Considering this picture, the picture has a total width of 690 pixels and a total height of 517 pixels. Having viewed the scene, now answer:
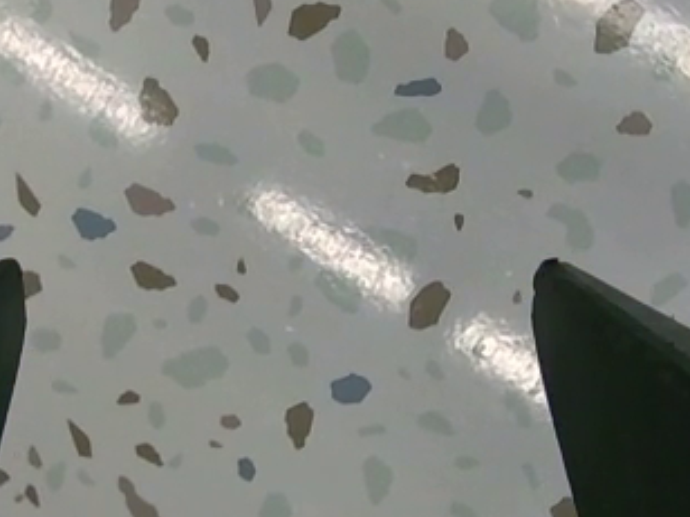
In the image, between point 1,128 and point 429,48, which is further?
point 1,128

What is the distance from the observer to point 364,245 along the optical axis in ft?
1.091

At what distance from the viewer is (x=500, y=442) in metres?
0.342

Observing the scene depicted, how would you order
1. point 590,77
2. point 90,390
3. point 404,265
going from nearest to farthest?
1. point 590,77
2. point 404,265
3. point 90,390

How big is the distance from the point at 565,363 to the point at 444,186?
0.187 metres

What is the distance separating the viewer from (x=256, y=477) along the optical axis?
36.4cm

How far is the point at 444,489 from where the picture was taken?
1.151 feet

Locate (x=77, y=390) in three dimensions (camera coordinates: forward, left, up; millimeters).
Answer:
(369, 113, -55)

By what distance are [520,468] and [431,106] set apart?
0.460 ft

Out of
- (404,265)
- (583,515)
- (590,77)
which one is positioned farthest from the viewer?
(404,265)

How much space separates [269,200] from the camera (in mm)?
334

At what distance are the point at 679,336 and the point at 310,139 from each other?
226mm

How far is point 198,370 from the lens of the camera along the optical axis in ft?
1.171

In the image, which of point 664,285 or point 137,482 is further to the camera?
point 137,482

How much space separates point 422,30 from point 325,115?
46 mm

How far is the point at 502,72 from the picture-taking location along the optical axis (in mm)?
308

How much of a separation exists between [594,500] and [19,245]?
288 millimetres

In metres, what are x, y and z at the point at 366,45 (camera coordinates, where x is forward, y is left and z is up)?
(0.314, -0.008, 0.077)

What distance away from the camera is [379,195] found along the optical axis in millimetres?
327

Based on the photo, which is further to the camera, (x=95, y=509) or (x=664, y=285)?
(x=95, y=509)

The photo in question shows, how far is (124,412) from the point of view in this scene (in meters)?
0.368

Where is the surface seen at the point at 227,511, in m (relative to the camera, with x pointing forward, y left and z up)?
(0.370, 0.049, -0.103)

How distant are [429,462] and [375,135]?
12.7 cm
